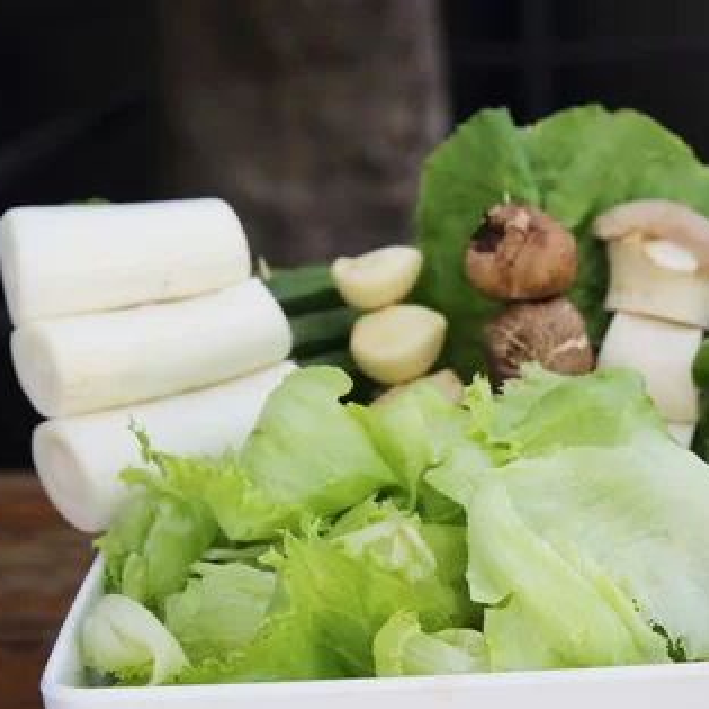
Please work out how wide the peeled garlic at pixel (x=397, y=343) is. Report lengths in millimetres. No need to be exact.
19 mm

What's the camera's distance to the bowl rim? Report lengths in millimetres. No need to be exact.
426 mm

